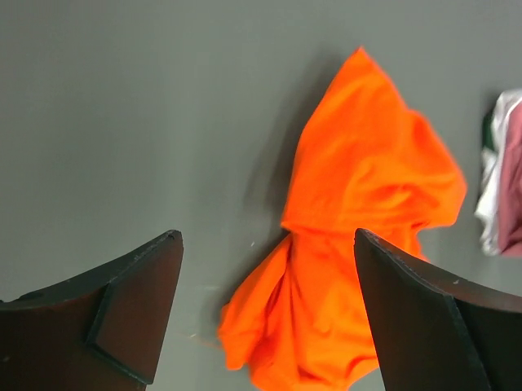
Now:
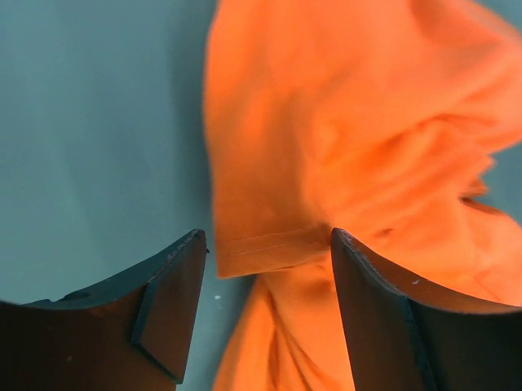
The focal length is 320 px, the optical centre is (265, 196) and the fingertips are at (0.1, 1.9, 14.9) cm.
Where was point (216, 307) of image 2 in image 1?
[250, 250]
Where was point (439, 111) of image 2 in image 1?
[416, 183]
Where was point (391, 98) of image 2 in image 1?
[399, 165]
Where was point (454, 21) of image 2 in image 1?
[433, 147]
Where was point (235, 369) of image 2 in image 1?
[251, 289]
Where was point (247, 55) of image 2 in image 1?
[338, 116]
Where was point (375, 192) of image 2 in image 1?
[374, 210]
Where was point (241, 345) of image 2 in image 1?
[258, 277]
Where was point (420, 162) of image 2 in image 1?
[398, 206]
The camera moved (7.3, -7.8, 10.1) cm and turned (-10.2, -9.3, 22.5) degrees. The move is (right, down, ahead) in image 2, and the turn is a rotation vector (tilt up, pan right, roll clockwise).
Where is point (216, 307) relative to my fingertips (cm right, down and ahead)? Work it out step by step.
In image 1: (250, 250)
Lens distortion: small
With the camera's turn undone = (250, 250) rotated by (10.2, 9.3, -22.5) degrees = (312, 186)
Parallax in y = 186 - 307 = -121 px
Pixels from centre = 186 - 196 = -10 px
Depth = (focal length * move down - pixels from centre * move ahead) / parallax = (320 * (-7.8) - (-10) * 10.1) / (-121) = (-2496 - (-101)) / (-121) = -2395 / (-121) = 19.8 cm
Right of the camera = (x - centre x) * depth / focal length = (216 - 265) * 19.8 / 320 = -3.0 cm
Down from the camera = (y - centre y) * depth / focal length = (307 - 196) * 19.8 / 320 = 6.9 cm
Offset = (right, down, depth) - fingertips = (-3.0, 6.9, 19.8) - (0.1, 1.9, 14.9) = (-3.1, 5.0, 4.9) cm
Would closing now pinch that exact spot? no
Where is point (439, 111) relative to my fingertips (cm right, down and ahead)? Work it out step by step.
In image 1: (416, 183)
Lens distortion: small
With the camera's turn undone = (416, 183) rotated by (10.2, 9.3, -22.5) degrees = (461, 45)
Parallax in y = 45 - 111 = -66 px
Pixels from centre = 45 - 196 = -151 px
Depth = (focal length * move down - pixels from centre * move ahead) / parallax = (320 * (-7.8) - (-151) * 10.1) / (-66) = (-2496 - (-1525.1)) / (-66) = -970.9 / (-66) = 14.7 cm
Right of the camera = (x - centre x) * depth / focal length = (439 - 265) * 14.7 / 320 = 8.0 cm
Down from the camera = (y - centre y) * depth / focal length = (111 - 196) * 14.7 / 320 = -3.9 cm
Offset = (right, down, depth) - fingertips = (8.0, -3.9, 14.7) - (0.1, 1.9, 14.9) = (7.9, -5.8, -0.2) cm
Would closing now pinch that exact spot? no
